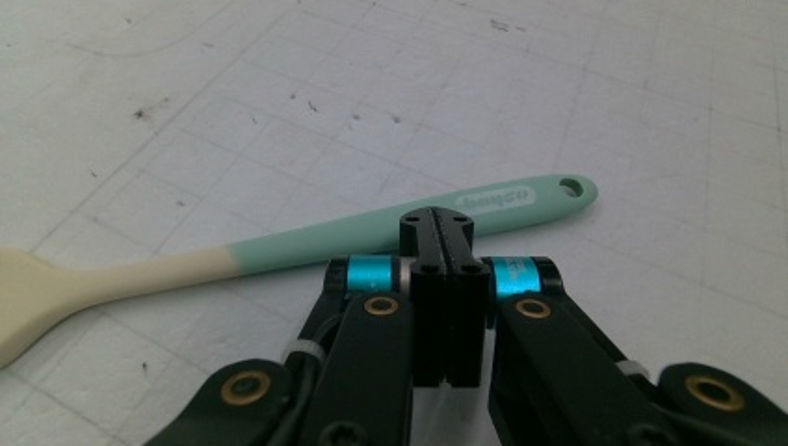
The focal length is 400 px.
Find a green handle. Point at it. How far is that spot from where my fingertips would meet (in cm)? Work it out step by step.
Where the fingertips would meet: at (428, 249), depth ≈ 11.4 cm
Green handle: at (526, 201), depth ≈ 12.0 cm
Forward = object depth − fingertip depth = 12.0 − 11.4 = 0.6 cm
Right of the fingertips ≈ 3.0 cm
Down from the fingertips ≈ -1.4 cm
Total distance = √(forward² + right² + down²) = √(0.6² + 3.0² + (-1.4)²) = 3.4 cm
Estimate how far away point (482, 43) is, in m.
0.169
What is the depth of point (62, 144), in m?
0.131
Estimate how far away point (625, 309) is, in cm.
11.0
